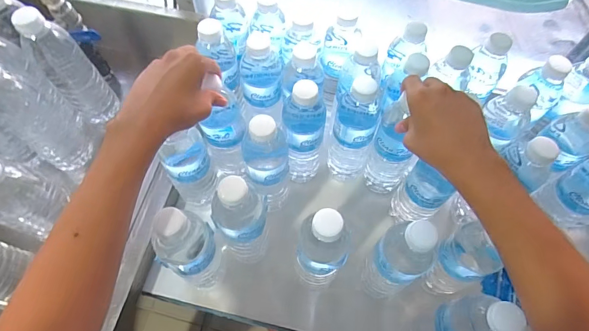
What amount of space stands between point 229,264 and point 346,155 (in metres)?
0.256

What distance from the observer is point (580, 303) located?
282 millimetres

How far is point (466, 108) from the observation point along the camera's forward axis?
1.267 ft

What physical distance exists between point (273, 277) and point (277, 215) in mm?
93

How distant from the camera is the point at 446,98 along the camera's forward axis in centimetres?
38.7

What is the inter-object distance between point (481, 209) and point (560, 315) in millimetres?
98

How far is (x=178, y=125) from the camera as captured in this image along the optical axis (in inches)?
15.15

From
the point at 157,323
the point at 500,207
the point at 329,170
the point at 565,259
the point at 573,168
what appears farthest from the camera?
the point at 157,323

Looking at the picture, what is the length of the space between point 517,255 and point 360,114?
256mm

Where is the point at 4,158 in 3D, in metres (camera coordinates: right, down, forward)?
(-0.415, -0.010, 0.538)

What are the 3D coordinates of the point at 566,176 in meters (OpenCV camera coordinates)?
(0.361, 0.015, 0.500)

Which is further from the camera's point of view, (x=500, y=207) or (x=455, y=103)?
(x=455, y=103)

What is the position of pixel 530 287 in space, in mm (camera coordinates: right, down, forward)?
(193, 100, 308)

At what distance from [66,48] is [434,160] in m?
0.483

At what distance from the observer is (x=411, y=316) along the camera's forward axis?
53.4 centimetres

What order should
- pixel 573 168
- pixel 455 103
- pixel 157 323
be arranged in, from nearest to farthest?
pixel 455 103 < pixel 573 168 < pixel 157 323

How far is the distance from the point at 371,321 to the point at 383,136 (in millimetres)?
263

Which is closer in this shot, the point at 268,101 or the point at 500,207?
the point at 500,207

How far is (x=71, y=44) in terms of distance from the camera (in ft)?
1.647

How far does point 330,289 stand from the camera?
1.797ft

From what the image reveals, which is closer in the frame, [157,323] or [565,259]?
[565,259]

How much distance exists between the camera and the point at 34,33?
462 millimetres

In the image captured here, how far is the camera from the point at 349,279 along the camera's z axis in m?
0.553
